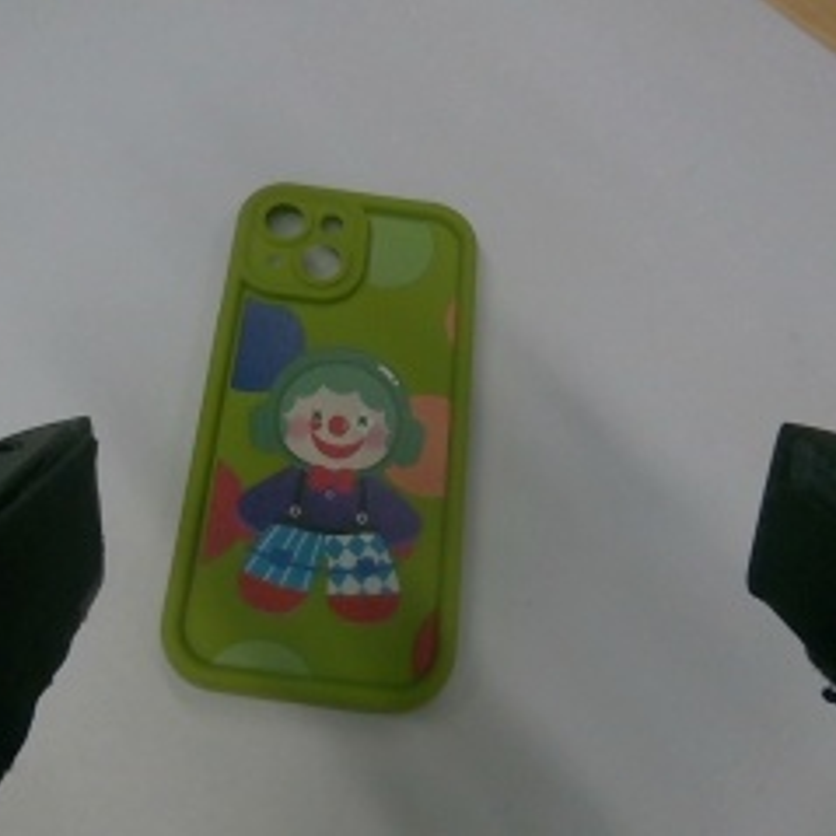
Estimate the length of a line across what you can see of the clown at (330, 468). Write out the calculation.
Physical size ≈ 6.8 cm
Edges: (325, 591), (335, 350)
Size in pixels = √((335 - 325)² + (591 - 350)²) = 241 px
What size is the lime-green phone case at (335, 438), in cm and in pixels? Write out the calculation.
Physical size ≈ 14.7 cm
Edges: (301, 697), (367, 198)
Size in pixels = √((367 - 301)² + (697 - 198)²) = 503 px
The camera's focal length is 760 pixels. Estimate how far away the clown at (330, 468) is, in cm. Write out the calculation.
Distance = focal length · physical size / size in pixels = 760 · 6.8 / 241 = 21.4 cm
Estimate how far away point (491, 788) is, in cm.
19.2
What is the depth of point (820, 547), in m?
0.08
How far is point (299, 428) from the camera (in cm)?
21.1
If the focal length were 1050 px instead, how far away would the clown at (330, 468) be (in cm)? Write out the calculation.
Distance = focal length · physical size / size in pixels = 1050 · 6.8 / 241 = 29.6 cm
